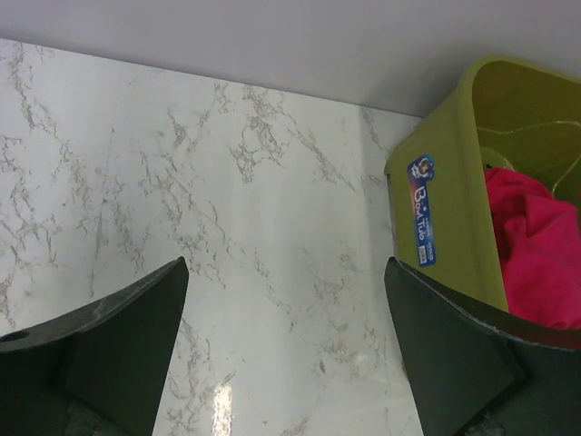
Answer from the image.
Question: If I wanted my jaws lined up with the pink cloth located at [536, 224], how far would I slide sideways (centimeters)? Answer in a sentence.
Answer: The side-to-side move that centers the gripper on the pink cloth located at [536, 224] is 30.8 cm right.

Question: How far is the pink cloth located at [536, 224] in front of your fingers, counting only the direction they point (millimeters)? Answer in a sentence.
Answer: In the gripper's forward direction, the gap from the tips to the pink cloth located at [536, 224] measures 192 mm.

